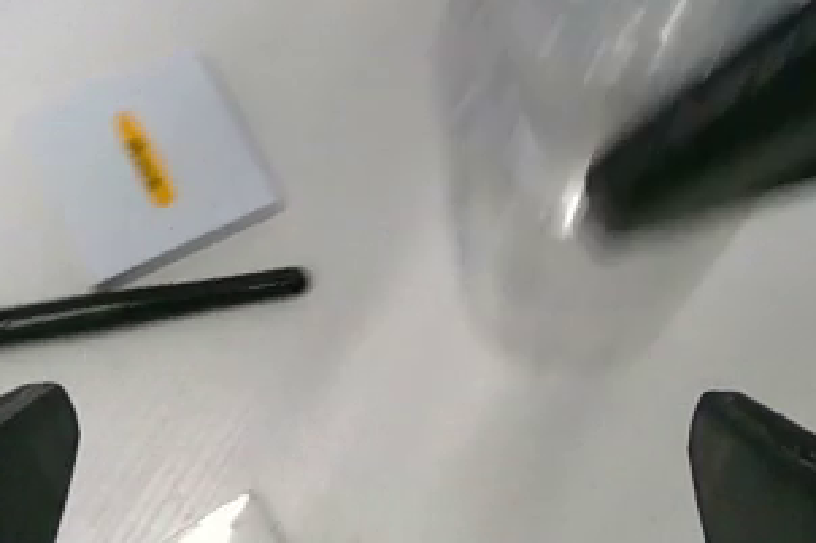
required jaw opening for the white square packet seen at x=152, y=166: 7.6 centimeters.
